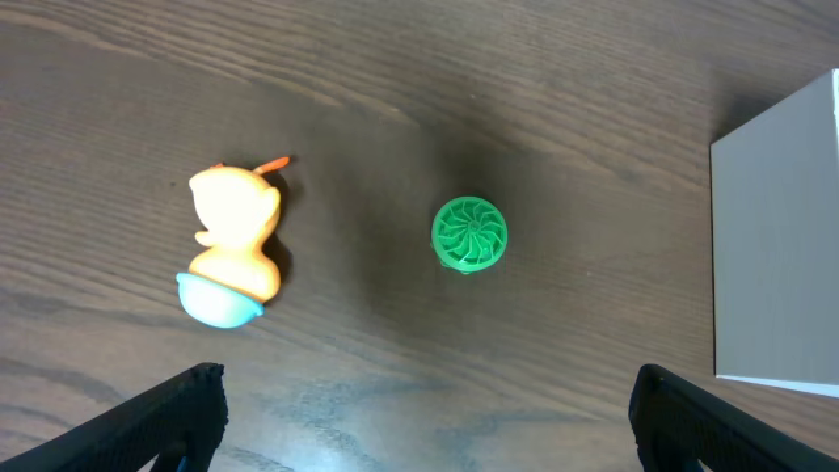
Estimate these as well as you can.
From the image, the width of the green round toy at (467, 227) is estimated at 0.050 m.
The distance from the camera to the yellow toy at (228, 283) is 0.251 m.
